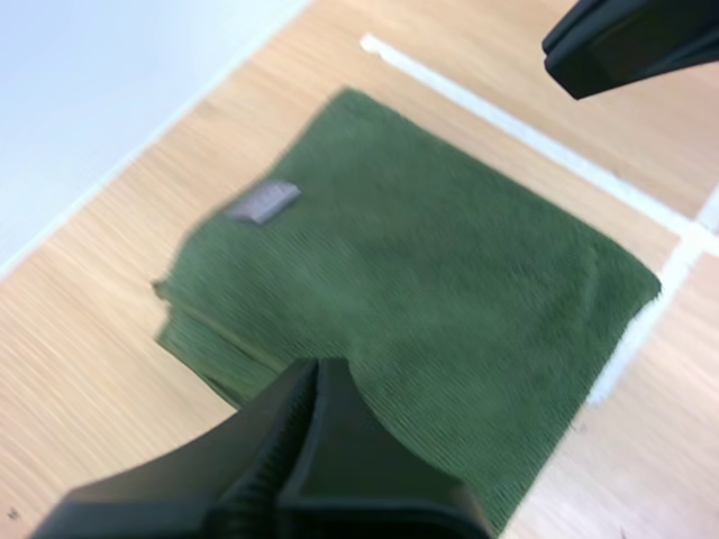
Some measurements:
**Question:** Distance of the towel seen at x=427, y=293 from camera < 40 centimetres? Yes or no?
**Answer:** yes

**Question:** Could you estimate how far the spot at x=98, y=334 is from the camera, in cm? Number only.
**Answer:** 19.6

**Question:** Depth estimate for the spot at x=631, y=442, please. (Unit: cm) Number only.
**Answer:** 19.4

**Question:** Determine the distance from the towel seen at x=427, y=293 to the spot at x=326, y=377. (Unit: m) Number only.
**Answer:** 0.108

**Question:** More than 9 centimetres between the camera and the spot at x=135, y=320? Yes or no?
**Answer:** yes

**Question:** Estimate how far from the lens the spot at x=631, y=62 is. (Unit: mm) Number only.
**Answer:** 128

